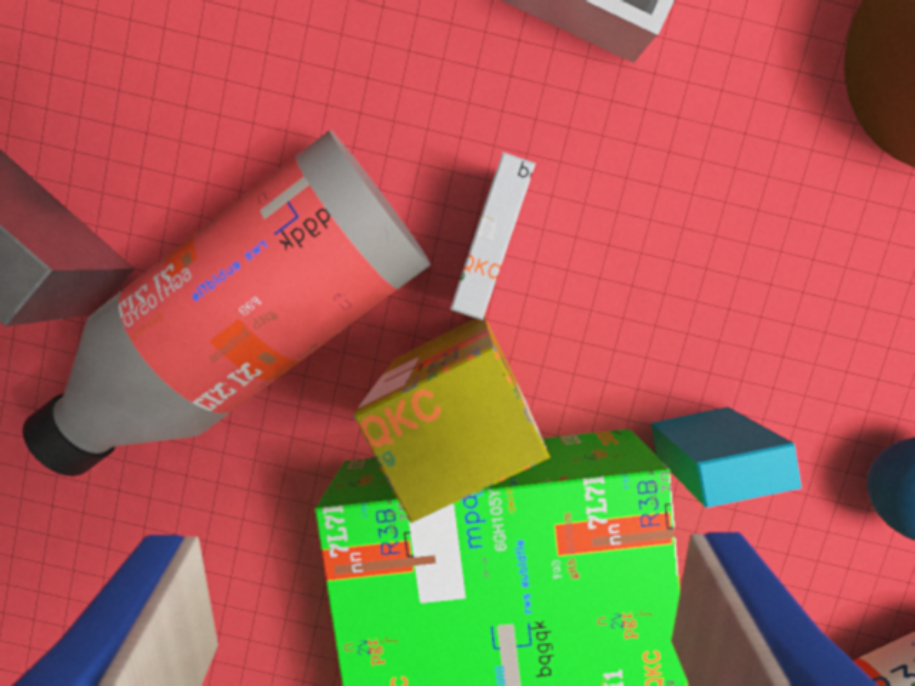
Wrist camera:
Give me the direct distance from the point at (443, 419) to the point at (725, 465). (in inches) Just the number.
4.3
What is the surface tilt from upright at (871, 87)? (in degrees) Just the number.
0
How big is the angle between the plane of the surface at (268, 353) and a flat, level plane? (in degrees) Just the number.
47
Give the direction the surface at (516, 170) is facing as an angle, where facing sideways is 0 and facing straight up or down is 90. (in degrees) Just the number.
90
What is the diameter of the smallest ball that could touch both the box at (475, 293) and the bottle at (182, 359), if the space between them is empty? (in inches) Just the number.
0.5
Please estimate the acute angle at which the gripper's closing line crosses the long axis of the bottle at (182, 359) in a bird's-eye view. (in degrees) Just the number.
36
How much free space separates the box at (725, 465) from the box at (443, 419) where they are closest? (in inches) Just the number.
2.3
